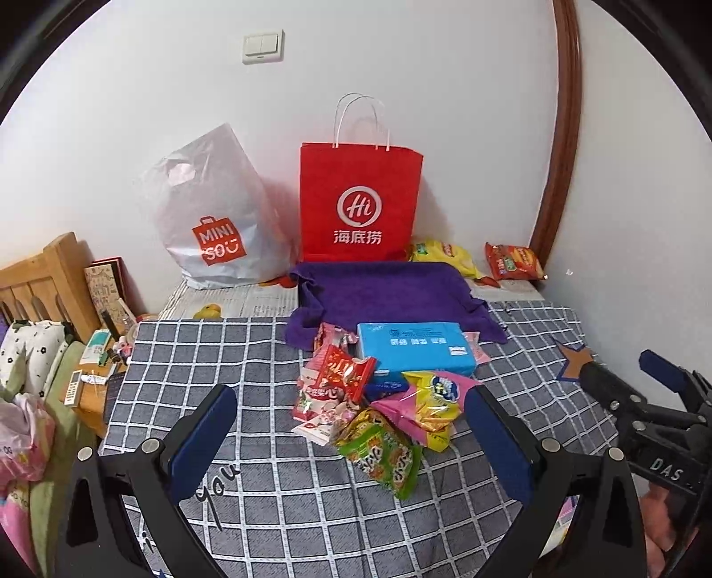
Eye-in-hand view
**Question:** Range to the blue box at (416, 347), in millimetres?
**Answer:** The range from the camera to the blue box at (416, 347) is 341 millimetres.

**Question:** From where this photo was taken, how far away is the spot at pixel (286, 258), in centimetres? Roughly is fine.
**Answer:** The distance between the lens and the spot at pixel (286, 258) is 56 centimetres.

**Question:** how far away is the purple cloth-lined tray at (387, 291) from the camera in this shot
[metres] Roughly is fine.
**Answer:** The camera sees the purple cloth-lined tray at (387, 291) at a depth of 0.54 metres.

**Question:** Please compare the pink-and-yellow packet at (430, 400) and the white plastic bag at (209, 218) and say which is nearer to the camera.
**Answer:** Of the pink-and-yellow packet at (430, 400) and the white plastic bag at (209, 218), the one in front from the camera's view is the pink-and-yellow packet.

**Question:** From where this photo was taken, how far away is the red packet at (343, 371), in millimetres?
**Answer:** The red packet at (343, 371) lies at roughly 312 millimetres from the camera.

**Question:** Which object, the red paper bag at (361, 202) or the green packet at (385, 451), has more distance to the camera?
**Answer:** Ranking the red paper bag at (361, 202) and the green packet at (385, 451) by depth, the farther comes out as the red paper bag.

